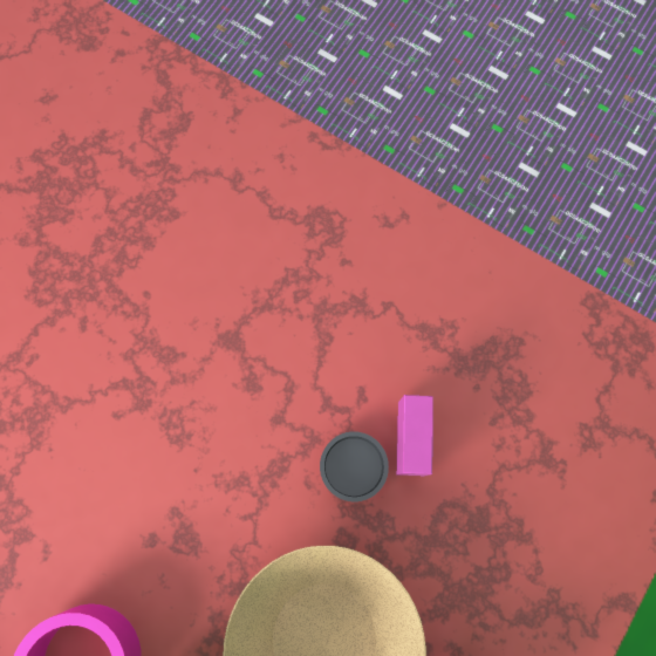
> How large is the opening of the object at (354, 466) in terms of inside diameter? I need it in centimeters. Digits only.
5
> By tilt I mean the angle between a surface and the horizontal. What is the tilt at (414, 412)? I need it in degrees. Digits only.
0
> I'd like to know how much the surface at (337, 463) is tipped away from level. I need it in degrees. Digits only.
0
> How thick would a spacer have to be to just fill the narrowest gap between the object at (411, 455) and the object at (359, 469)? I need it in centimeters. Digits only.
1
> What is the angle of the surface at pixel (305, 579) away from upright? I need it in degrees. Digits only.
40
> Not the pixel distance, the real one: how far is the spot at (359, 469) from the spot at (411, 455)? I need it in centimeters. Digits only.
6
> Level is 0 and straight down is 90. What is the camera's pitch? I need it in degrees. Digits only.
76
